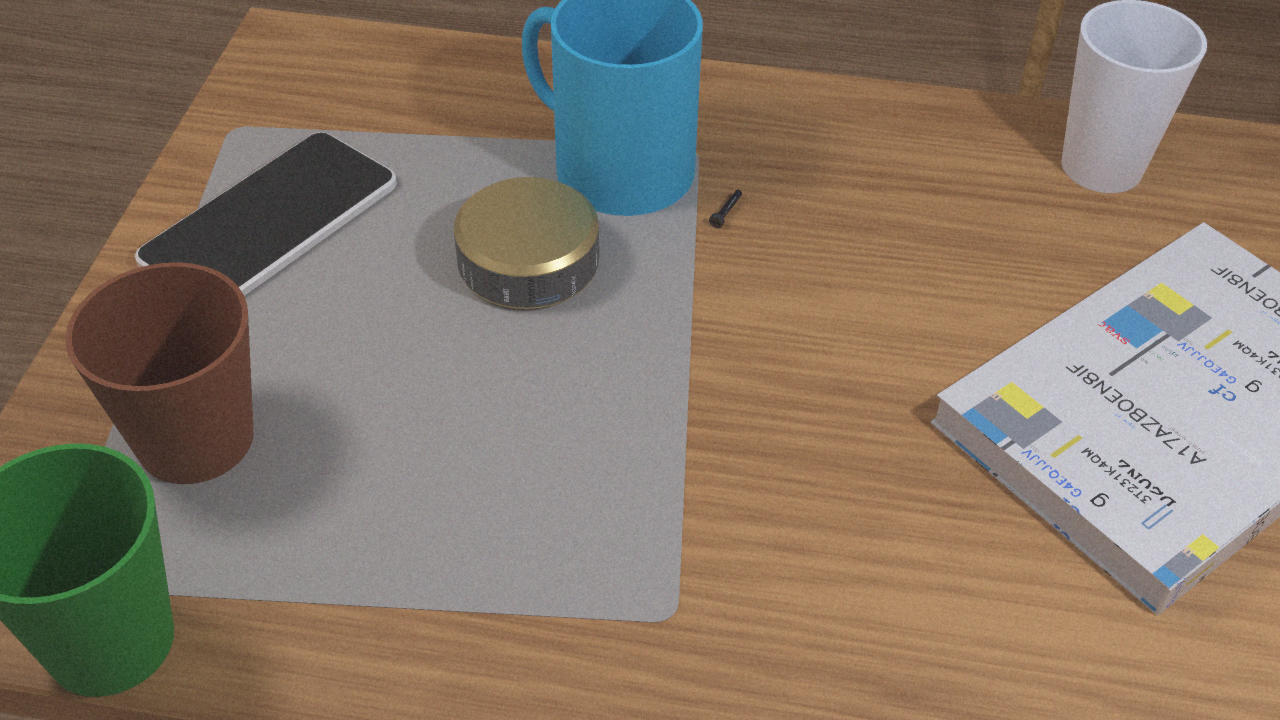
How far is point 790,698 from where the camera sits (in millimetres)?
690

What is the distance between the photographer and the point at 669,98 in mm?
858

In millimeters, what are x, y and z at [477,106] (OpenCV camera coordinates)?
(-109, -170, 989)

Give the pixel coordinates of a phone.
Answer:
(275, 212)

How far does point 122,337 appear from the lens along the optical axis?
2.497ft

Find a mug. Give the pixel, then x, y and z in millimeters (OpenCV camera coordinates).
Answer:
(618, 107), at (-12, -147, 854)

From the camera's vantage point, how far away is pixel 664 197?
0.91m

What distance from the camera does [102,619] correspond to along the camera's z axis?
0.63m

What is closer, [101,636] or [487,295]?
[101,636]

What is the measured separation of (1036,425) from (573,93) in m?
0.33

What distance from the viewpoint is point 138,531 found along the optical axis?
2.248 feet

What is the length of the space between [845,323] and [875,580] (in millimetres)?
178

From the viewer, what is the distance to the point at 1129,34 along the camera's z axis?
0.92 m

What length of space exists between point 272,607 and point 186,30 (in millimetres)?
1696

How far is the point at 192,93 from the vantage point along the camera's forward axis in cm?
211.3

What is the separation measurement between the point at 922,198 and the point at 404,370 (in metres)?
0.35

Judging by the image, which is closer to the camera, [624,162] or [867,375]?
[867,375]

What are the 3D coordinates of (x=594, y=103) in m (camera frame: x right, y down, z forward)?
(-0.027, -0.149, 0.856)

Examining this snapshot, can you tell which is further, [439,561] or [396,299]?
[396,299]
